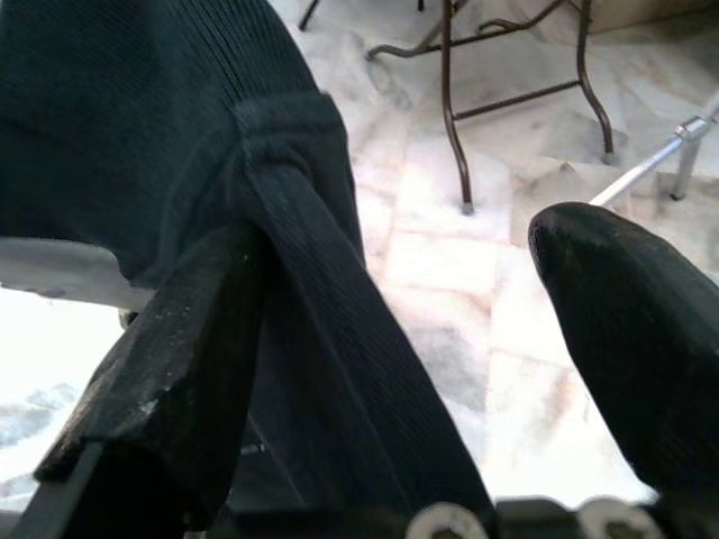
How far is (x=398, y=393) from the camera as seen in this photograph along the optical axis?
7.8 centimetres

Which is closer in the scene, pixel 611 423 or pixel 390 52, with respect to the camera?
pixel 611 423

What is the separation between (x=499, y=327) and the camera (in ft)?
2.708

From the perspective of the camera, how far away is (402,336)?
0.084m

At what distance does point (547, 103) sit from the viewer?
1044 mm

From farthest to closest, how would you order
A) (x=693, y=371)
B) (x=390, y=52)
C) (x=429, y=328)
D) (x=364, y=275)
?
(x=390, y=52) > (x=429, y=328) > (x=364, y=275) > (x=693, y=371)

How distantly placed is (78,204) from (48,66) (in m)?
0.038

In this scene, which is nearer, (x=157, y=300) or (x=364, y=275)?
(x=157, y=300)

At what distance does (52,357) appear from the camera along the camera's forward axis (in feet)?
2.803

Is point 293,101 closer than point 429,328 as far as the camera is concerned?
Yes

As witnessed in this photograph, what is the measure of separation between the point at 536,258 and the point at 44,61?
0.395ft

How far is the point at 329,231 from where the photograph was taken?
0.280ft

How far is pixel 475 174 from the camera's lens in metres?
0.946

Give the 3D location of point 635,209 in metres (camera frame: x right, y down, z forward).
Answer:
(0.573, -0.113, 0.935)

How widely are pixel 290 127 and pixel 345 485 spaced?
7.5 centimetres

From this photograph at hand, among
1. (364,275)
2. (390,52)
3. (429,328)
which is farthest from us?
(390,52)

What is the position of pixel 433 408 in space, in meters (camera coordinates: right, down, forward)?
(0.013, 0.025, 0.080)

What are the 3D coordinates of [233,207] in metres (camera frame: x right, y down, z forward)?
(-0.025, -0.011, 0.088)

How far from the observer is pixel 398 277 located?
33.41 inches

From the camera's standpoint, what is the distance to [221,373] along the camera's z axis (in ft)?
0.209

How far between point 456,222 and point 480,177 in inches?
4.82

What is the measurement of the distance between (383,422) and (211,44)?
8.0cm
